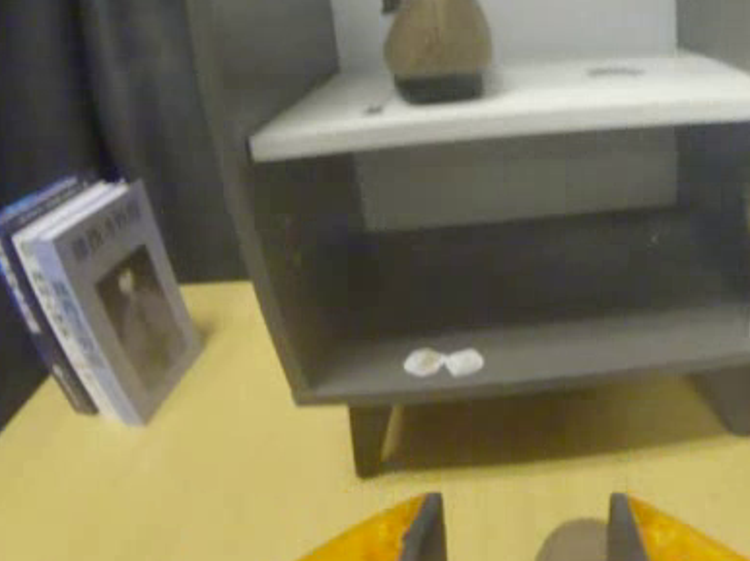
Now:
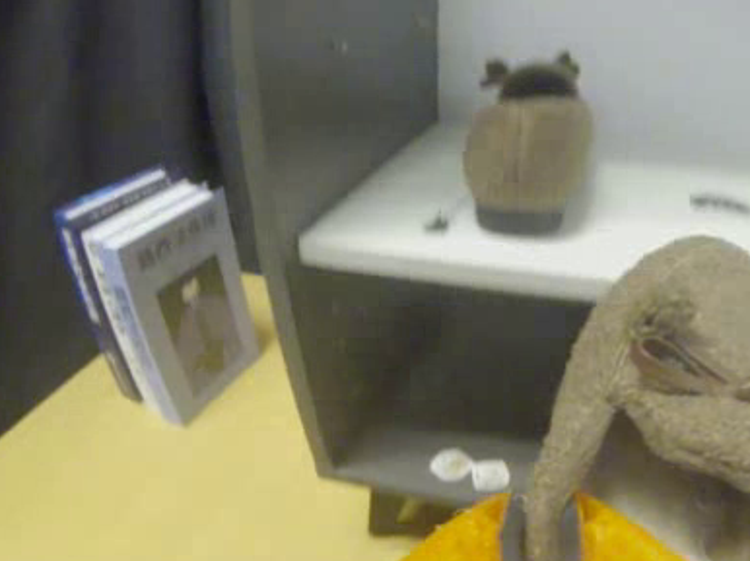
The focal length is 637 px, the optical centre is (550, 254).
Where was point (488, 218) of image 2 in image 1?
[417, 94]
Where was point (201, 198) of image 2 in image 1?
[120, 192]
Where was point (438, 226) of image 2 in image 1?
[372, 110]
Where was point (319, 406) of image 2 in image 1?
[289, 325]
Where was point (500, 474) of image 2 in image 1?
[474, 361]
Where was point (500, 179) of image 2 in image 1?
[424, 51]
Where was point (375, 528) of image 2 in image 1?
[362, 471]
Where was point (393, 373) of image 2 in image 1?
[344, 302]
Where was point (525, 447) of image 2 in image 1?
[494, 333]
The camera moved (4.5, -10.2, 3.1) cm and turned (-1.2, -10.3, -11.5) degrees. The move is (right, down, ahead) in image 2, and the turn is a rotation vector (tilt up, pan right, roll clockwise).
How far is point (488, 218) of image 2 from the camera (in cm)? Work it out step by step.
Match in image 1: (417, 94)
Lens distortion: too large to triangulate
Depth by eye ≈ 34.0 cm
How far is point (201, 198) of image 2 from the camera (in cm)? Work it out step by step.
Match in image 1: (120, 192)
Lens distortion: too large to triangulate
Depth by eye ≈ 56.7 cm
